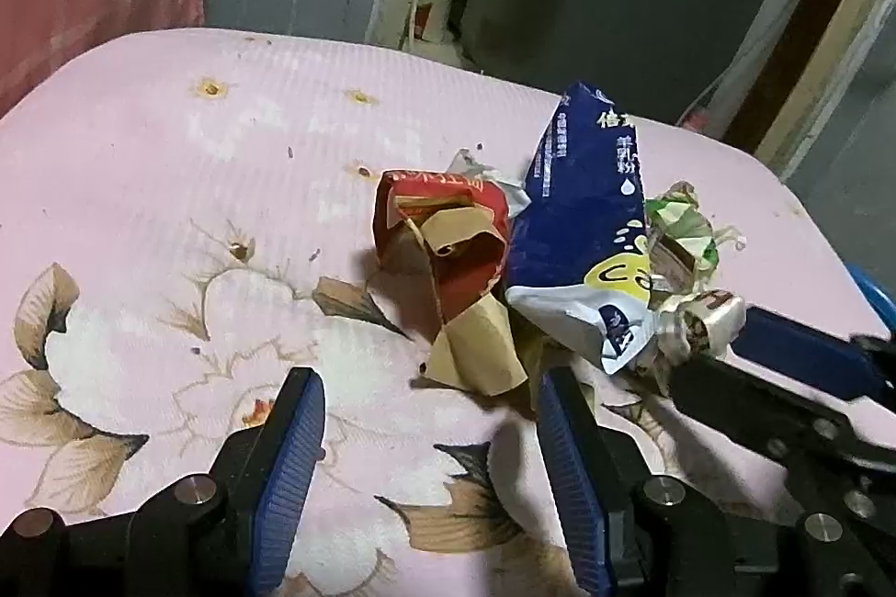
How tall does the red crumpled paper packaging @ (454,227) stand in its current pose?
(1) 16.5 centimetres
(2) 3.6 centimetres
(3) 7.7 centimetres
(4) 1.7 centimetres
2
